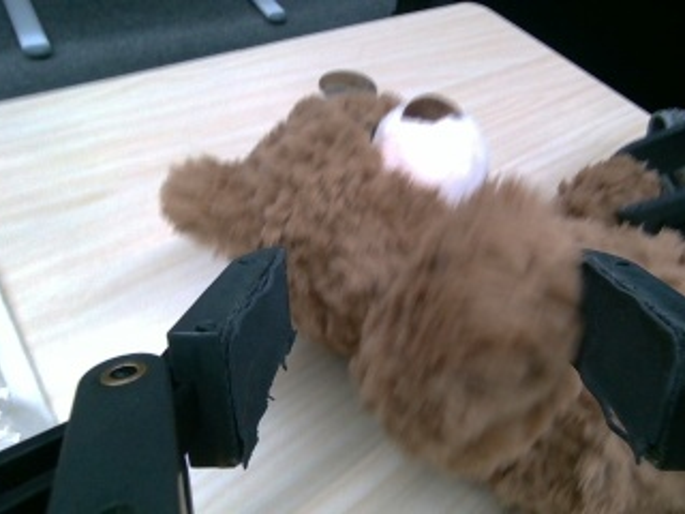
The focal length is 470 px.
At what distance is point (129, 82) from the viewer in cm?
37.0

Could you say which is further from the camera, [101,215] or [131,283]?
[101,215]

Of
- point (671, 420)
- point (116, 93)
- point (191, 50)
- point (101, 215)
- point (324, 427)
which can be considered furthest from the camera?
point (191, 50)

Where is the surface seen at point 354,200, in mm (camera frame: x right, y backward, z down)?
(5, -181, -22)

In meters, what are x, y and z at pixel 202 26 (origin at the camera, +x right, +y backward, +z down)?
(-0.477, -1.642, -0.791)

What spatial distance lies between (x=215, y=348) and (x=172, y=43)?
172.8 cm

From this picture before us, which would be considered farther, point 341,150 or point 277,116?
point 277,116

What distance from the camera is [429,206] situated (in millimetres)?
173

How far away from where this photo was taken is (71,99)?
0.350m

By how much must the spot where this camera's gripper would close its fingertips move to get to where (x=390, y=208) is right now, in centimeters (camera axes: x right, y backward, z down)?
(-0.2, -6.5, -2.6)

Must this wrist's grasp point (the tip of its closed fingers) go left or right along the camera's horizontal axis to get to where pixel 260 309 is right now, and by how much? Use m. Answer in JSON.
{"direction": "left", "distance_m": 0.035}

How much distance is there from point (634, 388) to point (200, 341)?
0.072m

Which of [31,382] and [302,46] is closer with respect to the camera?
[31,382]

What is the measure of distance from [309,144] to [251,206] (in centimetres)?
3.5

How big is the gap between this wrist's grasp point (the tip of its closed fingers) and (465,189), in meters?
0.085

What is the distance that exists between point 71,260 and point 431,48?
364 millimetres

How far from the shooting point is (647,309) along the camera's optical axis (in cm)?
7.3

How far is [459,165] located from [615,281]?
10.7 centimetres

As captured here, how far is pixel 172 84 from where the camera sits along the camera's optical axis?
0.374m

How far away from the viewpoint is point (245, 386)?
79 millimetres

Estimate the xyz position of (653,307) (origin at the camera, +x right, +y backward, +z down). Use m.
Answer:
(0.052, -0.072, 0.008)

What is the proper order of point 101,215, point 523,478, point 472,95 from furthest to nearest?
point 472,95, point 101,215, point 523,478

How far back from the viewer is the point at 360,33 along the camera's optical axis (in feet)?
1.497

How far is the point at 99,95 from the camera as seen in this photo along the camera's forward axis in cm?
35.7

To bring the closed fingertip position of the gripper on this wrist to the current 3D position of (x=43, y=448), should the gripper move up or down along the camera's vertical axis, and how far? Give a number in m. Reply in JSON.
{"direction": "down", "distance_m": 0.018}

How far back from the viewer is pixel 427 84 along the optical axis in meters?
0.413

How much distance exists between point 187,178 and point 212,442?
0.154m
